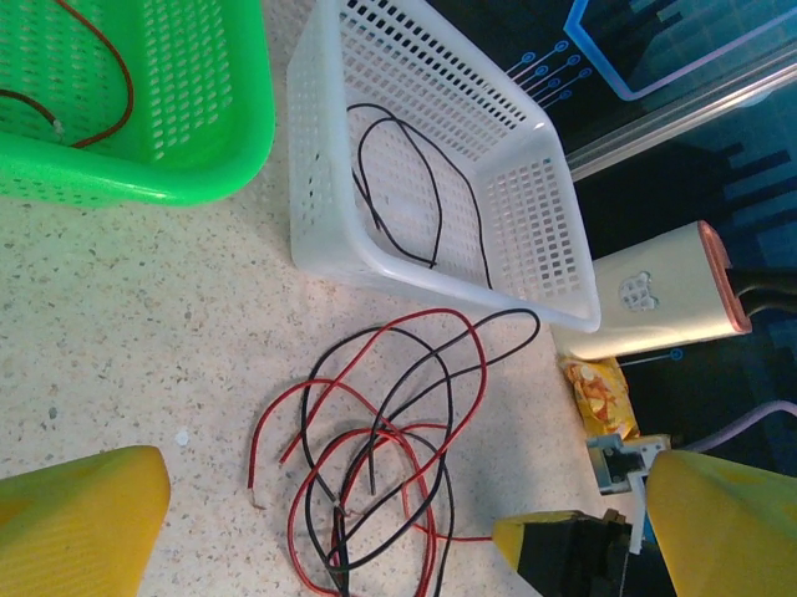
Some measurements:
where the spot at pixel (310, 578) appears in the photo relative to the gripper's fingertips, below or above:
Below
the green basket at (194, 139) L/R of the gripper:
Left
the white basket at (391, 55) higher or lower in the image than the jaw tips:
Higher
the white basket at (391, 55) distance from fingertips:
423 mm
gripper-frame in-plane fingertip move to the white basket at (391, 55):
Left: 15 mm; up: 70 mm
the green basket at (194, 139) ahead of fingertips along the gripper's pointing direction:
203 mm
